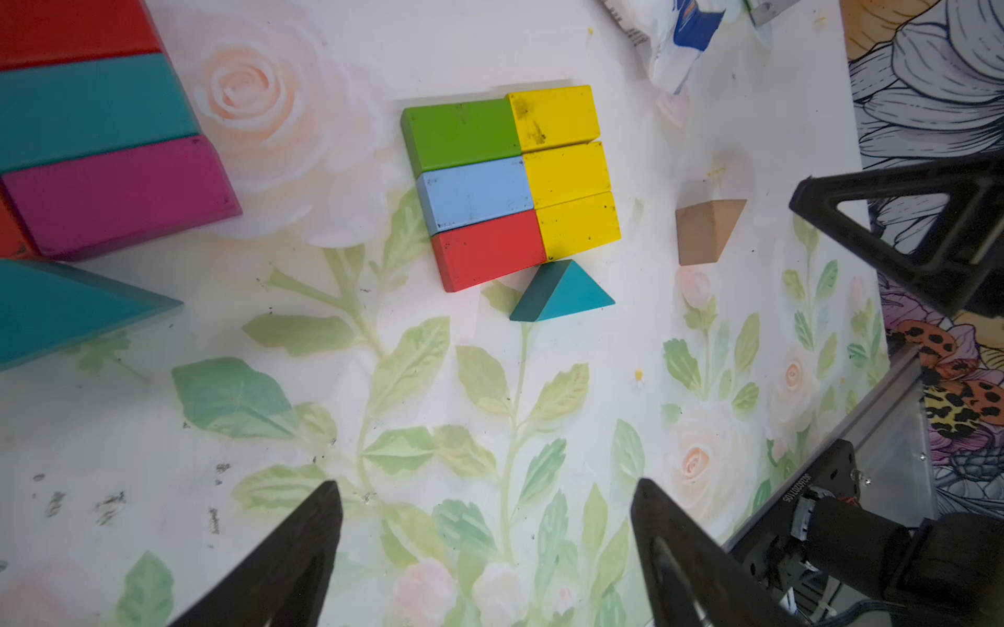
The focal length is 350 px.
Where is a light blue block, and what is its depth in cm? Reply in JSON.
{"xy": [476, 189], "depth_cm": 19.0}
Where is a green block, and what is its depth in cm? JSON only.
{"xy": [463, 132], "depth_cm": 18.7}
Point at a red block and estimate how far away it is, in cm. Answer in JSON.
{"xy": [488, 249], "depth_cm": 19.2}
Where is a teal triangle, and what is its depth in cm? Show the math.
Location: (561, 297)
Edges: (551, 262), (563, 316)
Apparent span = √((563 − 551)² + (316 − 262)²) = 55 px
True span ≈ 3.3 cm
Distance from the camera = focal length × true span / apparent span = 350 × 3.3 / 55 = 21.0 cm
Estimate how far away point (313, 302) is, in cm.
17.0
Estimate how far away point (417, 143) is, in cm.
17.8
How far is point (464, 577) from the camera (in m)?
0.20
